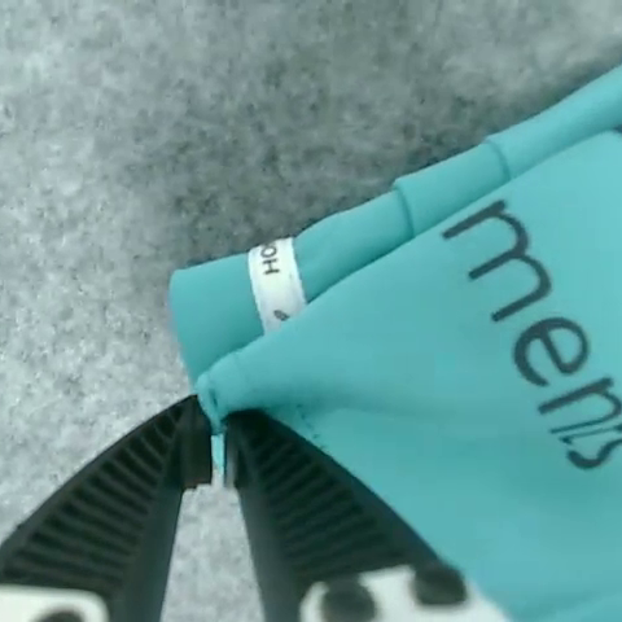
Along its longest axis, the small white tag at (275, 277) measures 1.6 centimetres.
The small white tag at (275, 277) is at a depth of 12.3 centimetres.
A grasp on the small white tag at (275, 277) requires a jaw opening of about 1.0 centimetres.
